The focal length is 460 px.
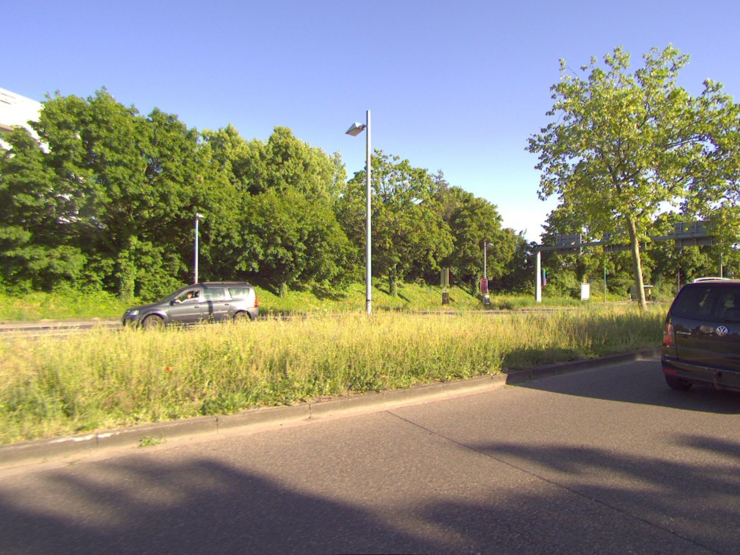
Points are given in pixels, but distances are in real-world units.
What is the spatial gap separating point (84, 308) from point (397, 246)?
2662 centimetres

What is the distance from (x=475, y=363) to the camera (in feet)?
22.6

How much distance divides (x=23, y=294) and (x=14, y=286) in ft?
2.58

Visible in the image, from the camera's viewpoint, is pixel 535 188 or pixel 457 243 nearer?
pixel 535 188

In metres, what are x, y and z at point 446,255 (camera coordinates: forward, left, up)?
(48.27, -8.10, 2.26)

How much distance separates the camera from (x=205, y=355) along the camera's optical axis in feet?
23.2

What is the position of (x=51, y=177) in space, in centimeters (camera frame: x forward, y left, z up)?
(2477, 1703, 512)

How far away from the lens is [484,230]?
150 feet

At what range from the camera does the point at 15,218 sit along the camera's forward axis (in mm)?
26093

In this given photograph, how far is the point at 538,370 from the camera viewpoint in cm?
728

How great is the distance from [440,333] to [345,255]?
115 ft

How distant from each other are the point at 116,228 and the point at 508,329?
102ft

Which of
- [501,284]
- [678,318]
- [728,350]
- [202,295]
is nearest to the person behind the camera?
[728,350]

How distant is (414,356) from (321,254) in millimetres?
28693

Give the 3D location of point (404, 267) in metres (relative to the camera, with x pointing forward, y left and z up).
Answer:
(46.59, -3.61, 1.02)

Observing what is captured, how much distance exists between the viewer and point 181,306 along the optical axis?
604 inches

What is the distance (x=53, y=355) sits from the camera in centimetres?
518

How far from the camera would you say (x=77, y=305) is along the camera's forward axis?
25228 millimetres

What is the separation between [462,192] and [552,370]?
53.2m

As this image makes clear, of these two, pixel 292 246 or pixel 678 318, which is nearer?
pixel 678 318

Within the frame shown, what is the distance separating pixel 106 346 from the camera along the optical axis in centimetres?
562

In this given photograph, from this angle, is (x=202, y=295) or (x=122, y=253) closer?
(x=202, y=295)

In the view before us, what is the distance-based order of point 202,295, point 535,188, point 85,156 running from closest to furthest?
point 202,295
point 535,188
point 85,156
